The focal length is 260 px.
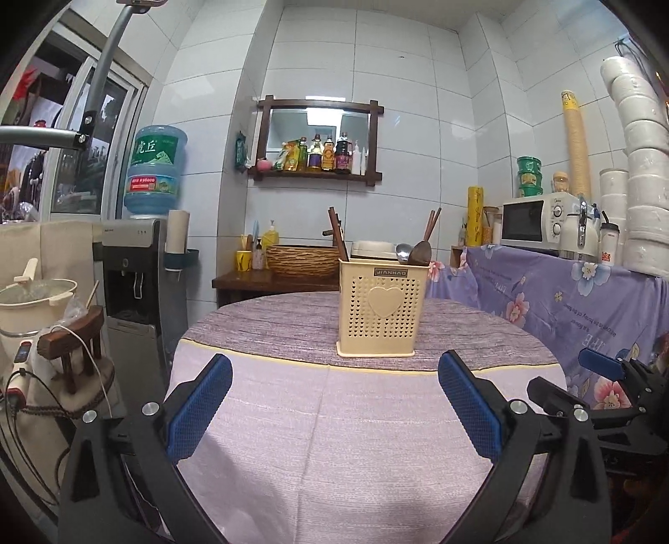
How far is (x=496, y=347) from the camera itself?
0.425m

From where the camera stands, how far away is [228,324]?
504mm

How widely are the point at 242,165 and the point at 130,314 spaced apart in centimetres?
86.9

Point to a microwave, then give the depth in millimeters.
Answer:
[532,222], 877 millimeters

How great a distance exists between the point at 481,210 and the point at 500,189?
0.193 m

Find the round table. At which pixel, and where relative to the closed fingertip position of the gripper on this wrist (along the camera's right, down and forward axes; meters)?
(334,427), offset (0.000, 0.116, 0.103)

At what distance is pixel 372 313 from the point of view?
0.393m

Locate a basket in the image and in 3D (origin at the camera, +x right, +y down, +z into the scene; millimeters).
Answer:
(301, 260), at (-140, -86, 1050)

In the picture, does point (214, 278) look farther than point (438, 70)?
No

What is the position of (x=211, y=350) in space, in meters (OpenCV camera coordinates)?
(-0.204, 0.114, 0.377)

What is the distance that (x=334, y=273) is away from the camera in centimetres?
115.1

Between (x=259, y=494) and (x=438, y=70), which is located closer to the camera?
(x=259, y=494)

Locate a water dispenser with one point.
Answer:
(134, 272)

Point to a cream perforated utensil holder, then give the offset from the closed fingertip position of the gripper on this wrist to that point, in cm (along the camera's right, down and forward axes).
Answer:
(382,312), offset (7.3, 1.4, 26.2)

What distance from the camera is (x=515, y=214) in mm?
1007

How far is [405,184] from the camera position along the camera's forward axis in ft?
4.724

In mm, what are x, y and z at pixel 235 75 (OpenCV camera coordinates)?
(-497, -1021, 902)

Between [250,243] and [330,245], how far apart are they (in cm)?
46.0

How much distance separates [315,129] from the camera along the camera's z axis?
137.0cm

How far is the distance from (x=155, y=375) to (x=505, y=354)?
1184mm

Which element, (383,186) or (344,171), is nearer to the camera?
(344,171)

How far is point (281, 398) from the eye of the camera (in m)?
0.279

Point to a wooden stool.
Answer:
(73,347)
